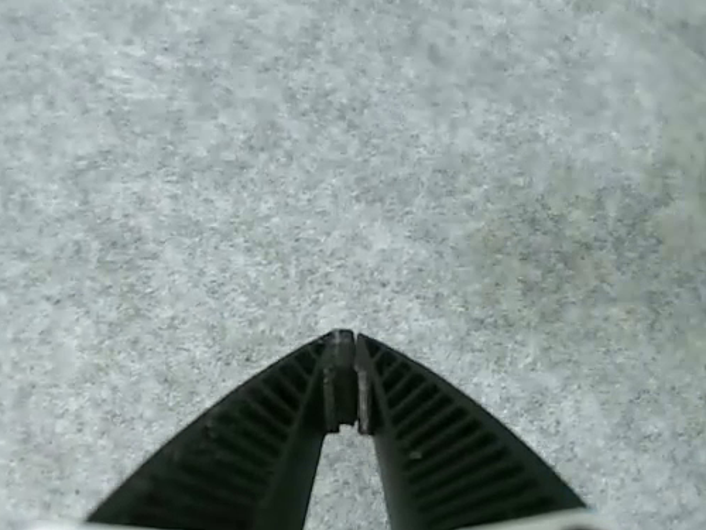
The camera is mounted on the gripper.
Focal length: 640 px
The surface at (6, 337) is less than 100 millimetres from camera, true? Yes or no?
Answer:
No
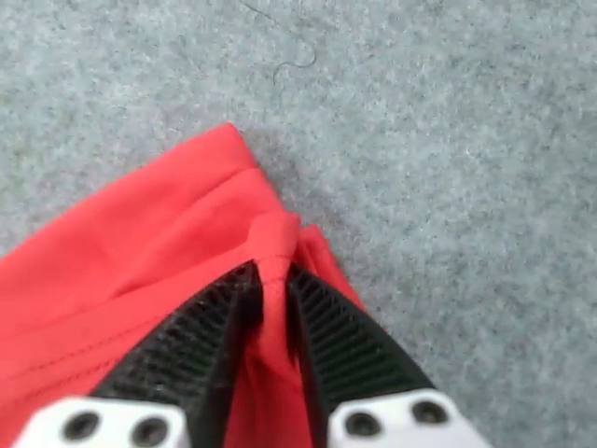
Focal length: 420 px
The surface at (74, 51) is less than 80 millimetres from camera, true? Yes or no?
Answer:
No
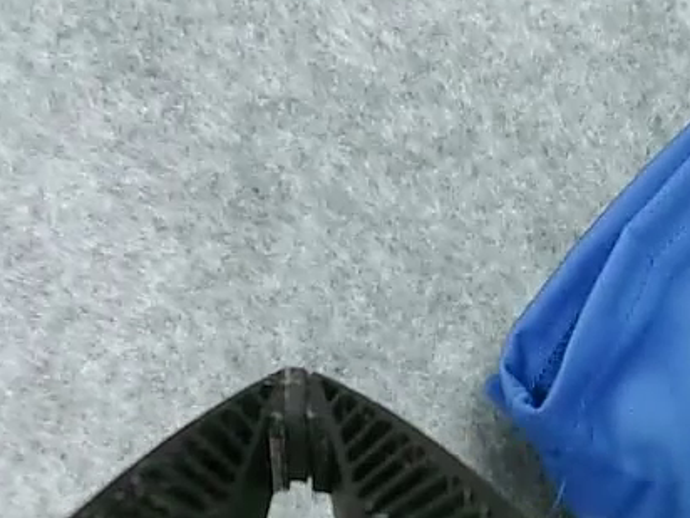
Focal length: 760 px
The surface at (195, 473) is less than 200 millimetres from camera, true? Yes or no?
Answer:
Yes
